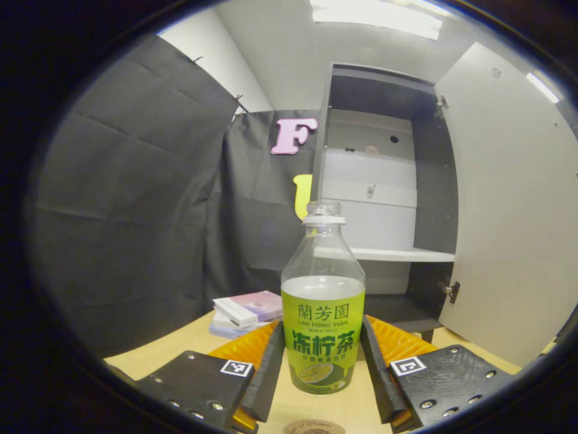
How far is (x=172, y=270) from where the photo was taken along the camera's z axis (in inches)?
32.69

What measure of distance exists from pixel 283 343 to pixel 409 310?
491 mm

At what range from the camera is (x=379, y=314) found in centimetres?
41.2

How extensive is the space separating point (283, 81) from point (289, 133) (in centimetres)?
185.7

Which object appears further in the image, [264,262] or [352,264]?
[264,262]

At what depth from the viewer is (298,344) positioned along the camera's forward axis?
0.11 m

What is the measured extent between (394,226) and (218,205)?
0.95 meters

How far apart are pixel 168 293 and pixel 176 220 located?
431 mm

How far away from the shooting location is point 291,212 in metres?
1.05

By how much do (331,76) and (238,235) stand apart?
0.96 meters

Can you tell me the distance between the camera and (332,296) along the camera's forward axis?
0.340 ft

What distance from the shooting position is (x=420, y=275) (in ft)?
1.59

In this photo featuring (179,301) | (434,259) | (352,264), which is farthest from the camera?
(179,301)

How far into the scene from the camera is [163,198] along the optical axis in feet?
2.63

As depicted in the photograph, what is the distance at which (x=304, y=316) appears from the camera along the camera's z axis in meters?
0.11

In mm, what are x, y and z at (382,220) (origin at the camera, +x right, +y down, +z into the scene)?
(330, 13, 628)

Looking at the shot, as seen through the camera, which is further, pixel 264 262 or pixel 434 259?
pixel 264 262

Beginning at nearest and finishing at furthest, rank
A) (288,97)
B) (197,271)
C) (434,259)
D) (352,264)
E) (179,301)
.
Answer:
(352,264) → (434,259) → (179,301) → (197,271) → (288,97)

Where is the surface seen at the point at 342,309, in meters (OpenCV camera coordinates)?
(0.031, 0.065, 0.103)

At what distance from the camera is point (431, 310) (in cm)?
36.1

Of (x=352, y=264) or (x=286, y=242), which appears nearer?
(x=352, y=264)

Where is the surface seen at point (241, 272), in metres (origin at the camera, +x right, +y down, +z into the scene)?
(-0.283, 0.356, 1.046)

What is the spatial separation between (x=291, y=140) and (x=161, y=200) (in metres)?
0.91
